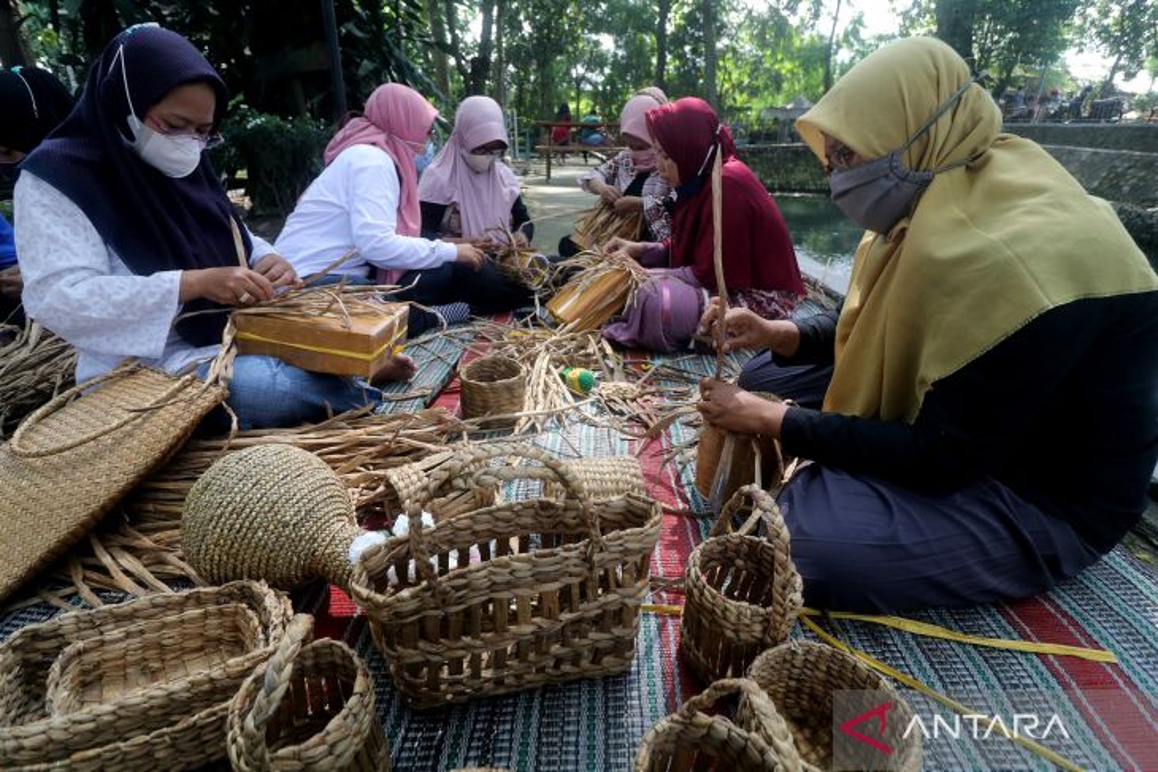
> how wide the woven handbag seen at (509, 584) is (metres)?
0.35
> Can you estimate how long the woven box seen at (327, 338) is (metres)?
0.29
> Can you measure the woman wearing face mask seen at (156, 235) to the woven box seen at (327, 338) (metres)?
0.32
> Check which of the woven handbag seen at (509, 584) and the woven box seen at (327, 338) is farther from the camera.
woven box
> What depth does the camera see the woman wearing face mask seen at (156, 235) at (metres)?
1.27
